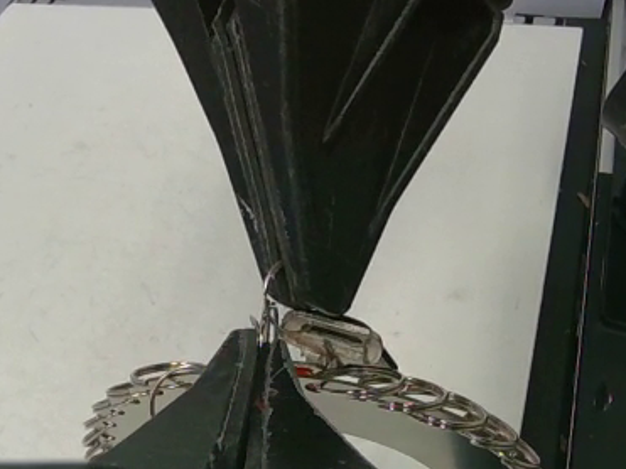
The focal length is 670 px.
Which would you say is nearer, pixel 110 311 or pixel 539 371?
pixel 539 371

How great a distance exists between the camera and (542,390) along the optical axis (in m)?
0.446

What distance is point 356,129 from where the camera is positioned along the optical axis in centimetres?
14.7

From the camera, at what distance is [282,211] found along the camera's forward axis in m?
0.142

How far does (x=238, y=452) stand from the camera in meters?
0.082

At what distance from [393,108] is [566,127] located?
49.0 centimetres

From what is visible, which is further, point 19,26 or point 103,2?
point 103,2

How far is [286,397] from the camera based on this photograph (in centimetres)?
10.4

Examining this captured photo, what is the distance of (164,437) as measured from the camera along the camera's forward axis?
86 mm

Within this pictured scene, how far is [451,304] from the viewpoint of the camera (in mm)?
495

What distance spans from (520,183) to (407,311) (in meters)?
0.155

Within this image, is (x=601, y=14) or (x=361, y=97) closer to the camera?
(x=361, y=97)

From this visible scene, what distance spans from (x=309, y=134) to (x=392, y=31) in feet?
0.096

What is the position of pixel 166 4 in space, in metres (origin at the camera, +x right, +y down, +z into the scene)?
(-0.033, -0.052, 0.150)

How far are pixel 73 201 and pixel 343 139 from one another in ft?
1.729

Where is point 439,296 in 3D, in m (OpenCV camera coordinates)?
(0.094, 0.046, 0.500)

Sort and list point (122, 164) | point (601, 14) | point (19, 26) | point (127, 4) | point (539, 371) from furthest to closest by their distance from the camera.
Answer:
point (127, 4), point (19, 26), point (601, 14), point (122, 164), point (539, 371)

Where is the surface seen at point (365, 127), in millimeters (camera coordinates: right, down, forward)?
(11, -23, 149)

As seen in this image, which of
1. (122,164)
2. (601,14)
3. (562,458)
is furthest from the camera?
(601,14)

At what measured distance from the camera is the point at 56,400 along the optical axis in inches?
19.15

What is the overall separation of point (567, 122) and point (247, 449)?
578 millimetres

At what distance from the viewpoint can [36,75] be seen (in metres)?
0.757

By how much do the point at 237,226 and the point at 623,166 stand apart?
1.024ft
